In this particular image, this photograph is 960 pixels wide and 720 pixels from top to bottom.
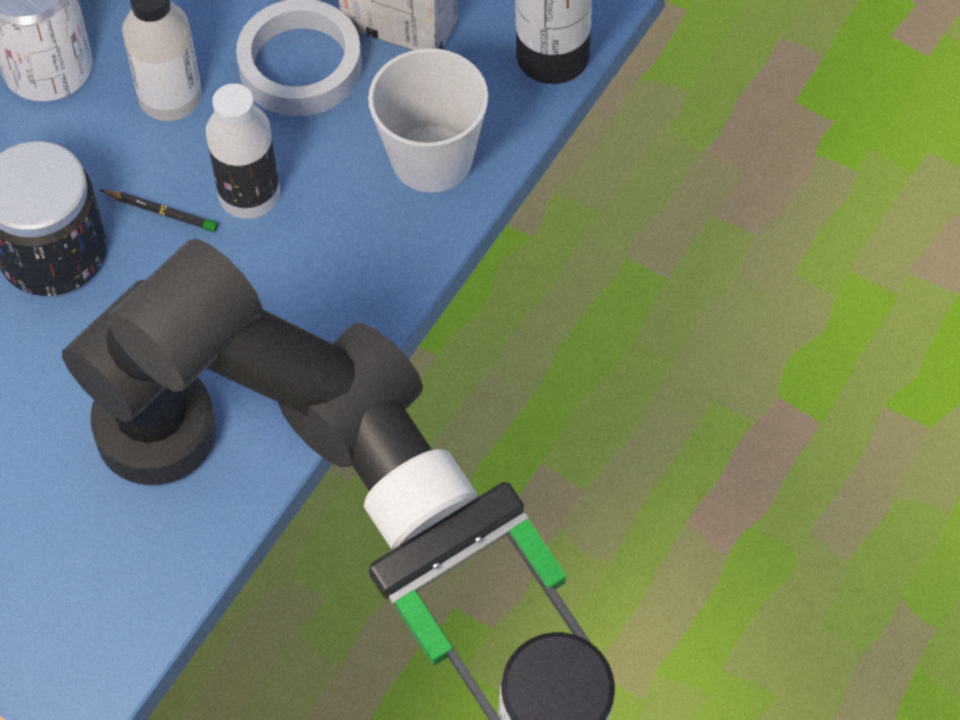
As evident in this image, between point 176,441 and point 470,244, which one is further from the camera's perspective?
point 470,244

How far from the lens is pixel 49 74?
2.051 m

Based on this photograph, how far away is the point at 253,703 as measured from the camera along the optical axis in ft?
8.426

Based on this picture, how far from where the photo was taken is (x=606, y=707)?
5.468 ft

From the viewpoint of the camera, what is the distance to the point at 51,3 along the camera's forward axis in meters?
1.997

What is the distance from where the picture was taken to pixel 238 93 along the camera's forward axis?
6.340 feet

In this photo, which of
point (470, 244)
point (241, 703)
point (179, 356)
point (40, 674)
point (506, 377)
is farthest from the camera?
point (506, 377)

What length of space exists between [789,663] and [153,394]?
97.7 centimetres

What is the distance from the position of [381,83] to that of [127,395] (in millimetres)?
357

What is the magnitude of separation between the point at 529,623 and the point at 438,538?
87.5 centimetres

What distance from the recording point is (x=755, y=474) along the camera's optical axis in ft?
8.803

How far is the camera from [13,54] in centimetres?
203.0

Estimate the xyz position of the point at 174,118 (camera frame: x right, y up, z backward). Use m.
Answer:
(-0.245, 0.194, -2.072)

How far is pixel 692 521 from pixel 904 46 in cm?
65.7

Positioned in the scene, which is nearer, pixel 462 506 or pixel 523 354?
pixel 462 506

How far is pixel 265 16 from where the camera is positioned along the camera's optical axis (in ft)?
6.870

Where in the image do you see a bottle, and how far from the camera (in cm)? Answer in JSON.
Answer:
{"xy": [242, 154], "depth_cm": 195.0}

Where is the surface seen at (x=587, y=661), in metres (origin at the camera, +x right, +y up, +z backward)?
(0.070, -0.195, -1.675)
